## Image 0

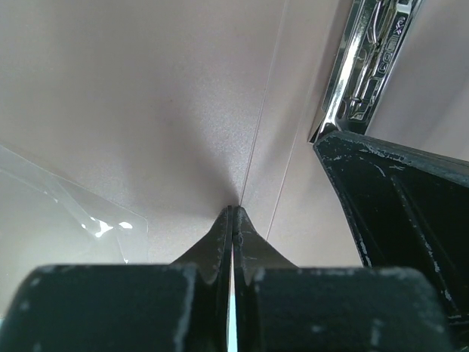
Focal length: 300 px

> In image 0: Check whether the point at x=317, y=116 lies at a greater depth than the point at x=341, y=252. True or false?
False
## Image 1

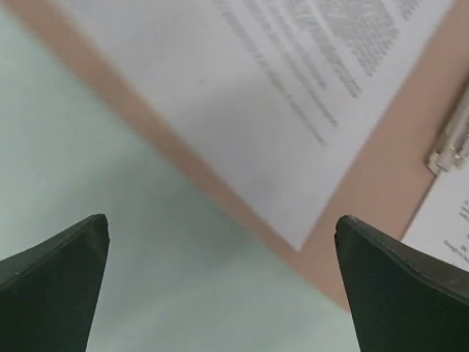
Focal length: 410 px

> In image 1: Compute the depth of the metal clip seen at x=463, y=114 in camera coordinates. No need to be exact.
Approximately 26 centimeters
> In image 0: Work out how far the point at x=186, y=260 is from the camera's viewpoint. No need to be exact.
Approximately 8 centimeters
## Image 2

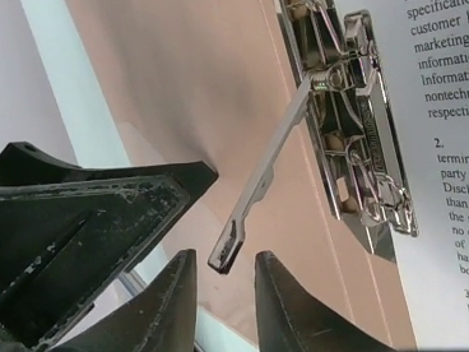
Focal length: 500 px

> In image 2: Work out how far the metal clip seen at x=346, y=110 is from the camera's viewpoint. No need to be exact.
Approximately 16 centimeters
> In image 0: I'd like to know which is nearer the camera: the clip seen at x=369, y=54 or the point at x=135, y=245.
The clip seen at x=369, y=54
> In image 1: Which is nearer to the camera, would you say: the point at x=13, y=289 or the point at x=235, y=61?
The point at x=13, y=289
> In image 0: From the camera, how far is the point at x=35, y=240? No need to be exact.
Approximately 14 centimeters
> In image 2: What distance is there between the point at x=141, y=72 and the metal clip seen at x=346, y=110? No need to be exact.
Approximately 17 centimeters
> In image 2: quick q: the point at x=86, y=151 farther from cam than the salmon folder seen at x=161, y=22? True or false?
True
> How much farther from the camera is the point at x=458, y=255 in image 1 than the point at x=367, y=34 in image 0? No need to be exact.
13 centimeters
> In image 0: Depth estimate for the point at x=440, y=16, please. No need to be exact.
Approximately 13 centimeters
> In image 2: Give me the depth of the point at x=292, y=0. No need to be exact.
Approximately 16 centimeters
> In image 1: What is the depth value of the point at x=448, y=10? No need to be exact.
Approximately 27 centimeters
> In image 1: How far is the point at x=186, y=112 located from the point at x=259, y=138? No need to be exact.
Approximately 4 centimeters
